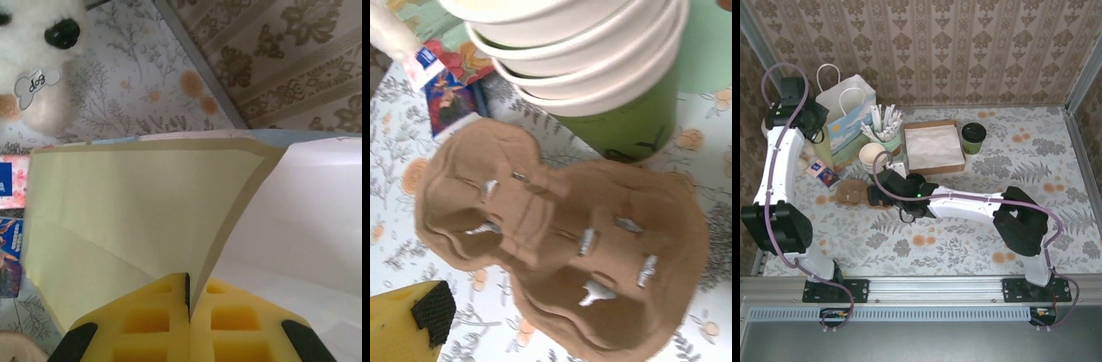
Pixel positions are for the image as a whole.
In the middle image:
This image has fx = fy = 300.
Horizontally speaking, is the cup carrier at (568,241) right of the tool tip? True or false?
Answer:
False.
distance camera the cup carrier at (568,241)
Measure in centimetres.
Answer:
I'd say 20.2 cm.
